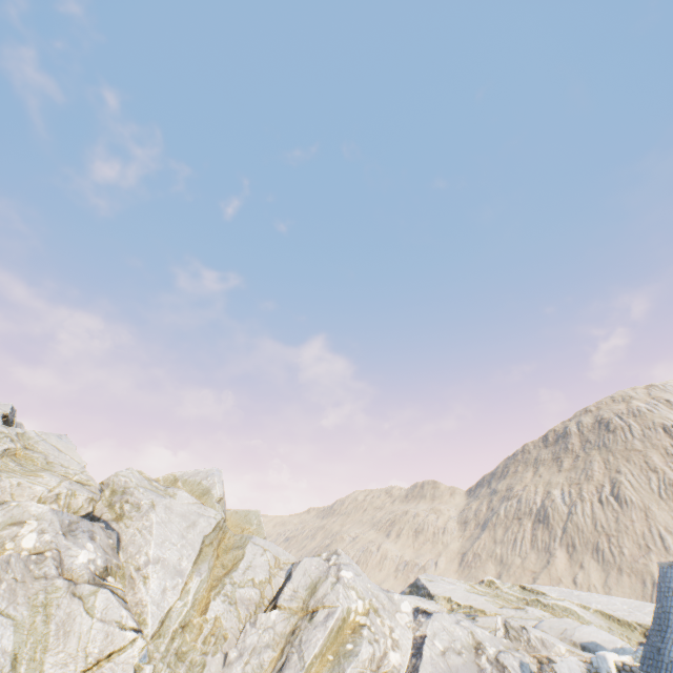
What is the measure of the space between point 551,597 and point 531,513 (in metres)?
54.0

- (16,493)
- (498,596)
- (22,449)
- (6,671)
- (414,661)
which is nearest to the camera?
(6,671)

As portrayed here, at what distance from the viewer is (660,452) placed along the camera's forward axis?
65188mm

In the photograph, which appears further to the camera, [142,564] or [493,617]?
[493,617]

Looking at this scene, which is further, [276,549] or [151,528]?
[276,549]

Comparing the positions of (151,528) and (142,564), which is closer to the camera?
(142,564)

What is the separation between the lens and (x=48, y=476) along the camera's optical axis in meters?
18.0

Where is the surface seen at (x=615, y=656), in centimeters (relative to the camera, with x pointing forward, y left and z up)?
(1530, -1269, -1456)

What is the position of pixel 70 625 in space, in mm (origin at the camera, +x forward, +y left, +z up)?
(12812, 10110, -10991)

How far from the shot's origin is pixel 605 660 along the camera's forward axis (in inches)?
600

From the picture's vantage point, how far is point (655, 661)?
1110 cm

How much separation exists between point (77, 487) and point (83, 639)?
8186 mm

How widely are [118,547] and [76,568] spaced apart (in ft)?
7.65

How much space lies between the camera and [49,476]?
18062 millimetres

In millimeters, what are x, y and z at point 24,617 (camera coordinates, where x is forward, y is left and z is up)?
(12398, 11488, -10364)

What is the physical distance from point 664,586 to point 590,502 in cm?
6507

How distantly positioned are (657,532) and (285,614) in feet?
209

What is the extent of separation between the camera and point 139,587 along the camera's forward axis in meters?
14.9

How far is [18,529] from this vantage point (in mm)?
14406

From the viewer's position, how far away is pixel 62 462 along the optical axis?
795 inches

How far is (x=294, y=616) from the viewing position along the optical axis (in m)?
16.3

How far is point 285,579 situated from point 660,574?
1784 centimetres

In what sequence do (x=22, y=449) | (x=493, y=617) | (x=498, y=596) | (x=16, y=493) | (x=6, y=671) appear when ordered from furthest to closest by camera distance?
(x=498, y=596) > (x=493, y=617) > (x=22, y=449) > (x=16, y=493) > (x=6, y=671)
